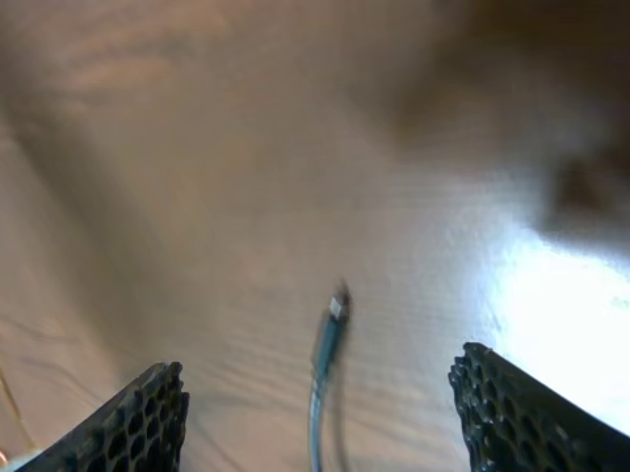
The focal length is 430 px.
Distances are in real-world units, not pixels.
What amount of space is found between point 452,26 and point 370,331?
4.28 inches

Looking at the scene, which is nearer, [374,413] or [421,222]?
[421,222]

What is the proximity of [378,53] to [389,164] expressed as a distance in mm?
34

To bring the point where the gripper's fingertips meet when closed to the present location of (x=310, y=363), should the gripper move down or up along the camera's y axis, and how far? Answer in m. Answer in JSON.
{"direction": "down", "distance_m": 0.025}

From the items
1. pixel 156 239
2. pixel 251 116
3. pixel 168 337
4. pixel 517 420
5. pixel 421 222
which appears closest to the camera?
pixel 517 420

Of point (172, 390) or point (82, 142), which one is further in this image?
point (82, 142)

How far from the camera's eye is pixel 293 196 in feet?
0.56

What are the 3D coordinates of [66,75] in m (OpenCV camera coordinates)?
(-0.150, -0.097, 0.251)

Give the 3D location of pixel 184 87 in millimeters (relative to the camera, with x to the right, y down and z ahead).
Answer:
(-59, -67, 189)

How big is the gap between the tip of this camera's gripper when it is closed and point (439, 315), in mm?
69

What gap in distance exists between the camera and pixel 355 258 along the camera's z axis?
16.1 centimetres

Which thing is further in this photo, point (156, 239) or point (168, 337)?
point (168, 337)

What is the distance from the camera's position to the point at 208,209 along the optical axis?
207 mm

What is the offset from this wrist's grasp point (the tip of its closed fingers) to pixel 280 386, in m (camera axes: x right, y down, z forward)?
(-0.015, 0.042, 0.123)

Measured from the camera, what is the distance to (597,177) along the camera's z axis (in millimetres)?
106

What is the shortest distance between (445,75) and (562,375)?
95mm

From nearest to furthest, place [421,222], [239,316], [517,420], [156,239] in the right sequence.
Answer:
1. [517,420]
2. [421,222]
3. [239,316]
4. [156,239]

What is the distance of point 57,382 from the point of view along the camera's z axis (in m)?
0.48

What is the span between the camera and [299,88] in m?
0.15

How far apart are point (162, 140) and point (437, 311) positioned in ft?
0.51

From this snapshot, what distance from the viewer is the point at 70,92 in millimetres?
255

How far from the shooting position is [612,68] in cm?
9.8

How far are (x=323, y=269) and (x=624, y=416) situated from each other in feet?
0.34

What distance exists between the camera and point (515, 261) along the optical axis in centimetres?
12.6

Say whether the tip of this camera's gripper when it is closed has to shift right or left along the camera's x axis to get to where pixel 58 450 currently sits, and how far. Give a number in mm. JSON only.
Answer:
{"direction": "left", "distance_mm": 35}

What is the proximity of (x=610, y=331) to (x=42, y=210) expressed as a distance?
0.38 m

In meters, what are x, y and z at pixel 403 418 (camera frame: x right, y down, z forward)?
(0.036, 0.074, 0.172)
